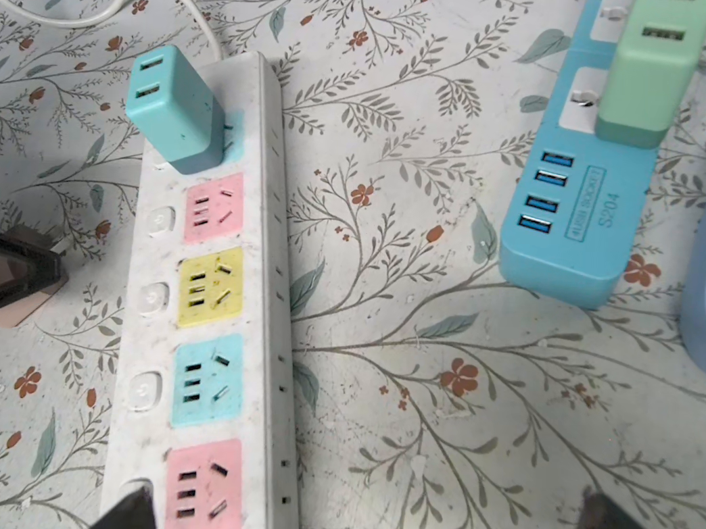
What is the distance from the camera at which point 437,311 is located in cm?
21.6

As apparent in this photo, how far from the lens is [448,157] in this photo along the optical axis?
0.246 meters

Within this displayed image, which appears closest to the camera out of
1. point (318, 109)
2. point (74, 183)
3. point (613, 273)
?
point (613, 273)

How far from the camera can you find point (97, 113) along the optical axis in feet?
1.140

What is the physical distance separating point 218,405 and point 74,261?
0.165 meters

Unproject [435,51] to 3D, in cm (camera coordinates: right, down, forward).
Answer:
(5.1, -12.3, 27.7)

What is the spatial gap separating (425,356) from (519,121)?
5.09 inches

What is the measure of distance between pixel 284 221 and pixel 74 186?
0.174m

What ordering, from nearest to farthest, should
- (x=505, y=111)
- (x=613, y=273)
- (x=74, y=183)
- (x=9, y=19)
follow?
(x=613, y=273), (x=505, y=111), (x=74, y=183), (x=9, y=19)

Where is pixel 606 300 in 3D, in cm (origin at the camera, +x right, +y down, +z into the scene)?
(10.8, 1.4, 19.1)

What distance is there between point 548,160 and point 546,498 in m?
0.130

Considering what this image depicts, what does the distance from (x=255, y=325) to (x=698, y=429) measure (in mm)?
181

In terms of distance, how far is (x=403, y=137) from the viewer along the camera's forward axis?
25.9cm

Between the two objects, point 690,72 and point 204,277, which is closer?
point 690,72

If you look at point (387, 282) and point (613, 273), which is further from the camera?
point (387, 282)

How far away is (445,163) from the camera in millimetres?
245

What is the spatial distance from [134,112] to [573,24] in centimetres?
24.0

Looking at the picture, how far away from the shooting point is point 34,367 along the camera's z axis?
272mm

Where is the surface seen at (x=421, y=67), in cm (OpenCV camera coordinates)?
(4.2, -11.3, 27.5)

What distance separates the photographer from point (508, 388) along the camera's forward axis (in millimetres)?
194

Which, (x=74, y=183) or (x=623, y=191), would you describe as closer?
(x=623, y=191)

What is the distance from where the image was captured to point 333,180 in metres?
0.262

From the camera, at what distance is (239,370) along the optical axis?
0.657 feet
